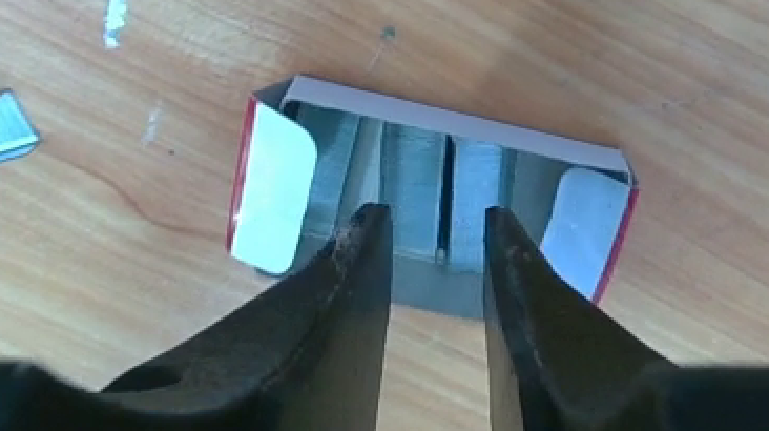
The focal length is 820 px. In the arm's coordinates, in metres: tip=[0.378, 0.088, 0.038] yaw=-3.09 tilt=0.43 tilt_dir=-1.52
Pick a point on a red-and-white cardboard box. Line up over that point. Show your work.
Red-and-white cardboard box: at (330, 150)
Going straight down, the gripper lands at: (438, 178)
Error right in the image ≈ -0.021 m
Error up in the image ≈ 0.008 m
Image right, in the arm's axes = (cos(yaw), sin(yaw)) = (cos(-3.09), sin(-3.09)) = (-0.999, -0.052)
Image up, in the arm's axes = (-sin(yaw), cos(yaw)) = (0.052, -0.999)
Move = error right × image right + error up × image up = -0.021 × (-0.999, -0.052) + 0.008 × (0.052, -0.999) = (0.021, -0.007) m
New position = tip + move = (0.378, 0.088) + (0.021, -0.007) = (0.399, 0.081) m
Length of the move = √(0.021² + (-0.007)²) = 0.022 m
Lined up to begin with (within 0.02 m)? 0.022 ≥ 0.02, so no
